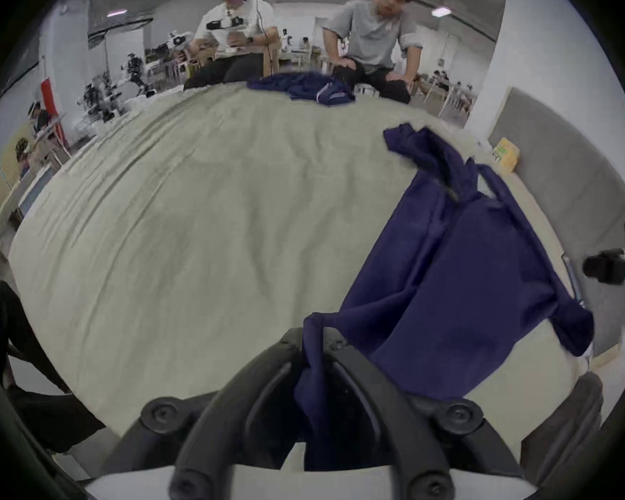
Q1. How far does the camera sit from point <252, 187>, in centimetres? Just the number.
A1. 25.0

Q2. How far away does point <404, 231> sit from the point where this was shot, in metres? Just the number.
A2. 0.210

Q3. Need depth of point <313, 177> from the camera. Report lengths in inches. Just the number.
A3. 10.7

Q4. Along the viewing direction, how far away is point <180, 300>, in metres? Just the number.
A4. 0.160

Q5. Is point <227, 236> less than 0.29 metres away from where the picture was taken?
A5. Yep

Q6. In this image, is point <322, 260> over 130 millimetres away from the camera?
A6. Yep

